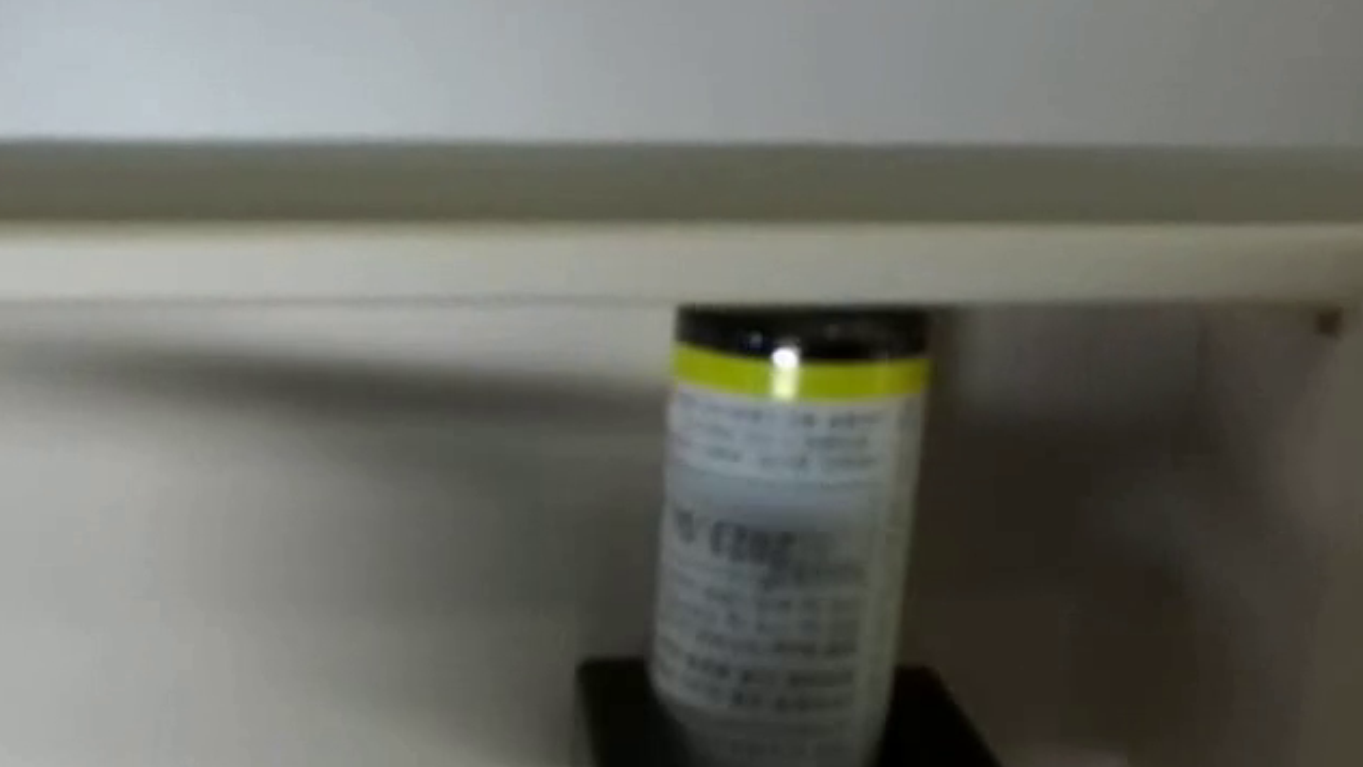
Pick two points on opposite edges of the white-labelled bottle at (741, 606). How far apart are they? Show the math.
Real size ≈ 2.3 cm
Edge pixels: (656, 599), (899, 621)
Apparent size = √((899 - 656)² + (621 - 599)²) = 244 px
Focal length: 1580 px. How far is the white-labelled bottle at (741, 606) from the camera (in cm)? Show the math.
Distance = focal length · real size / apparent size = 1580 · 2.3 / 244 = 14.9 cm
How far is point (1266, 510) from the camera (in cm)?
15.7
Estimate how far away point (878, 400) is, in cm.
14.1
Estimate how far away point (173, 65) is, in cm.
15.4
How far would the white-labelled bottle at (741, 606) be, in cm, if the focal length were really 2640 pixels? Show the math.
Distance = focal length · real size / apparent size = 2640 · 2.3 / 244 = 24.9 cm
